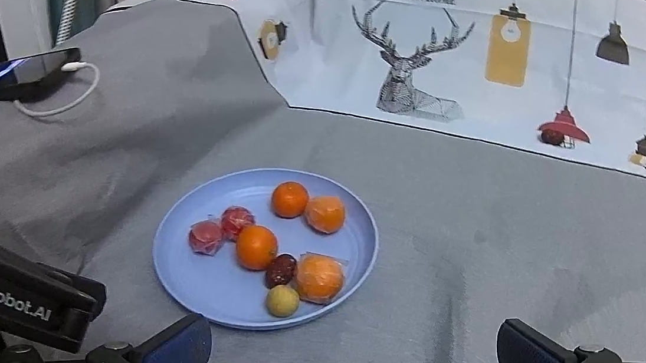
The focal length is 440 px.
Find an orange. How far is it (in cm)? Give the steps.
Location: (255, 246)
Endpoints: (256, 225), (256, 270)
Size in the image = 270 - 225 = 45 px
Actual size ~ 3.8 cm
Distance from the camera = focal length * actual size / size in the image = 440 * 3.8 / 45 = 37.2 cm
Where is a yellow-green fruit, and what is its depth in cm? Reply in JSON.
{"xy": [281, 299], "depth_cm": 33.2}
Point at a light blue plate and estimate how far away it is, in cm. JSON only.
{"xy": [209, 286], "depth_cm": 35.8}
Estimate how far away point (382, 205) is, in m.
0.463
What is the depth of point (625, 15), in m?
0.547
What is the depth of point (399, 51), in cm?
65.5
